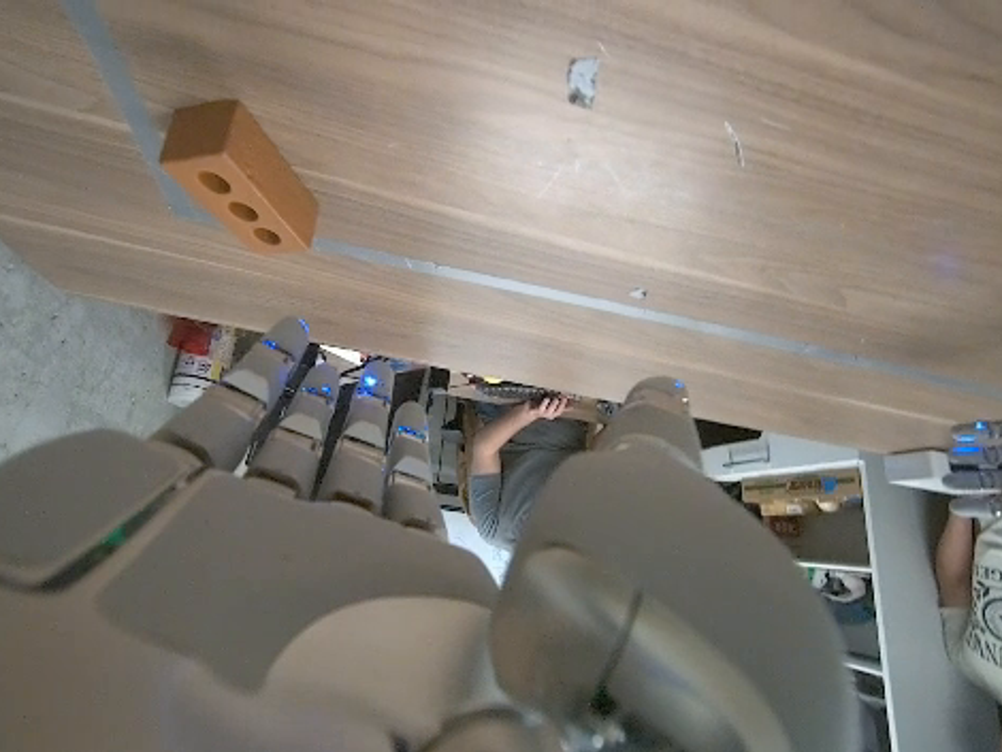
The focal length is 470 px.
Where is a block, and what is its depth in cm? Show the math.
Position in the image: (224, 160)
Endpoints: (210, 212), (275, 147)
Span in pixels = sqrt((275 - 210)^2 + (212 - 147)^2) = 92 px
Actual span: about 6.5 cm
Depth = focal length * actual span / span in pixels = 470 * 6.5 / 92 = 33.2 cm
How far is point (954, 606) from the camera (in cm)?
197.0
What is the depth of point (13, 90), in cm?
33.5
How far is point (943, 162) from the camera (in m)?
0.29
